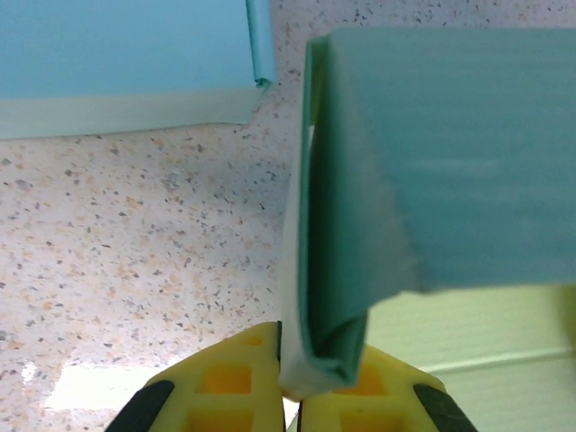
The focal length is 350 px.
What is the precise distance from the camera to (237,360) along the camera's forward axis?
7.0 centimetres

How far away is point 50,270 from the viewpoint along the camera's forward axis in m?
0.144

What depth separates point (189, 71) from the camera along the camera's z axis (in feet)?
0.373

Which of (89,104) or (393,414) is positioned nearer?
(393,414)

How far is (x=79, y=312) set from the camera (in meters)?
0.148

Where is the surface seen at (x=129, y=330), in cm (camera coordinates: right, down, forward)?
(-7.1, 5.1, 15.5)

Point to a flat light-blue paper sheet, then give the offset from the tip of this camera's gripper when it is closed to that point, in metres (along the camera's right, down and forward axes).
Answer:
[126,54], offset (-0.051, -0.084, 0.015)

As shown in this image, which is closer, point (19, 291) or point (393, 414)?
point (393, 414)

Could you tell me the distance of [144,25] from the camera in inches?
4.27

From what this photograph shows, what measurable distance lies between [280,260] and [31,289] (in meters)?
0.106

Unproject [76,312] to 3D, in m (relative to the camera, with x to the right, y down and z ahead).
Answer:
(-0.090, 0.041, 0.148)

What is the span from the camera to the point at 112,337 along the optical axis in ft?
0.502

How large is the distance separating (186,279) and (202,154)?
0.189ft

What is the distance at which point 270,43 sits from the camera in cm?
12.1

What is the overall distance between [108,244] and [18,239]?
3.3 cm

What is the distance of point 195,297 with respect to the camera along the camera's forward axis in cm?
16.3

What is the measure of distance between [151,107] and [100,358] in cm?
11.0

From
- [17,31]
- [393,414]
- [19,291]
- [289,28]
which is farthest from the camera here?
[289,28]
